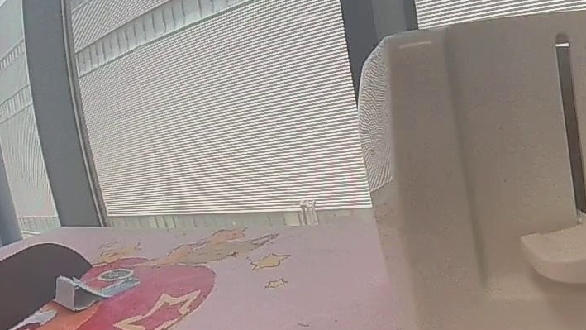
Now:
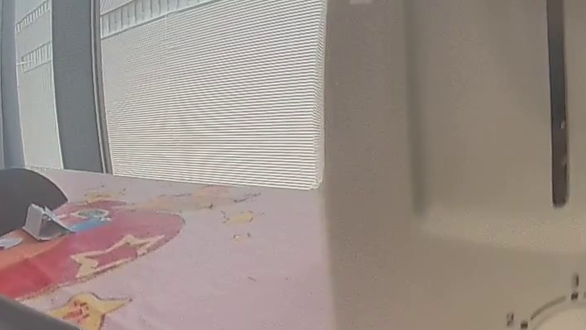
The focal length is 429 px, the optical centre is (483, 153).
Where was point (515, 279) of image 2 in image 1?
[561, 320]
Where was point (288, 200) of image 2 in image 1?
[307, 237]
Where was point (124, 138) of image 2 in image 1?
[113, 177]
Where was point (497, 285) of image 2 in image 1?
[549, 327]
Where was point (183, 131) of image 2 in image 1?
[173, 163]
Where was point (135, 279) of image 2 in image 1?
out of view
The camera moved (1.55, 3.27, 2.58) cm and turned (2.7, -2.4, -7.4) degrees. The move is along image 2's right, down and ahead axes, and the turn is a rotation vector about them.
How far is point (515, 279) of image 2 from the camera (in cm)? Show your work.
In image 1: (561, 320)
Lens distortion: too large to triangulate
Estimated depth: about 10.4 cm
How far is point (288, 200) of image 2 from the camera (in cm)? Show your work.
In image 1: (307, 237)
Lens distortion: too large to triangulate
Estimated depth: about 42.4 cm
